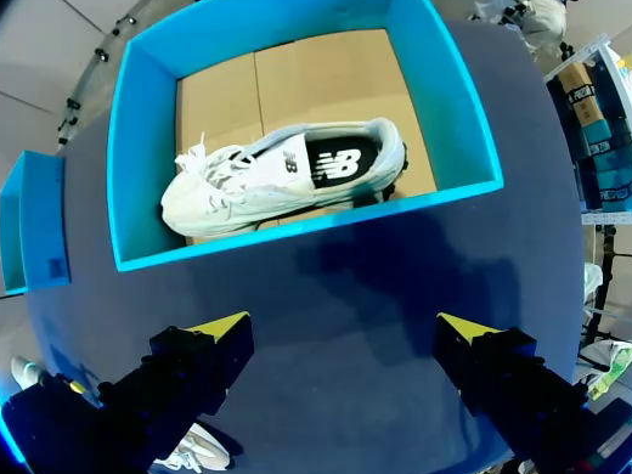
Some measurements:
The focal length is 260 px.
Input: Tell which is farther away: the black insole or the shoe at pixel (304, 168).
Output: The black insole.
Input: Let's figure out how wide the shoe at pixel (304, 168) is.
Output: 7.9 cm.
